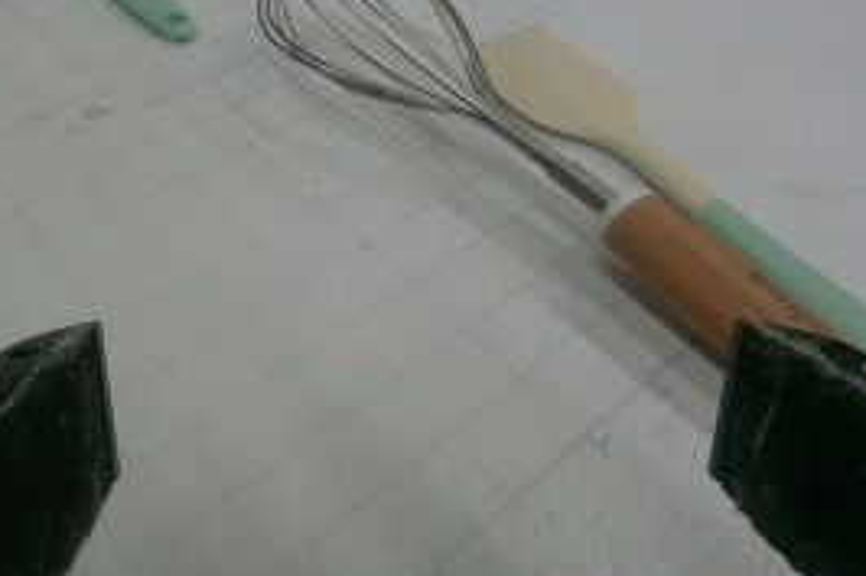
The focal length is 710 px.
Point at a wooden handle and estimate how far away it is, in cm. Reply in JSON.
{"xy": [672, 252], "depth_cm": 17.1}
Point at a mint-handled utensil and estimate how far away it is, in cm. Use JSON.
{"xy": [551, 82], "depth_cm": 24.2}
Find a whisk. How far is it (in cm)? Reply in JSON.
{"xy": [336, 27], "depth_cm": 26.7}
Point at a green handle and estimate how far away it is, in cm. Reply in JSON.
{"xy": [148, 4], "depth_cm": 27.1}
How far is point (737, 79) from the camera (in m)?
0.242
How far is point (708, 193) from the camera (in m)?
0.203
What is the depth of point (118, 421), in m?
0.165
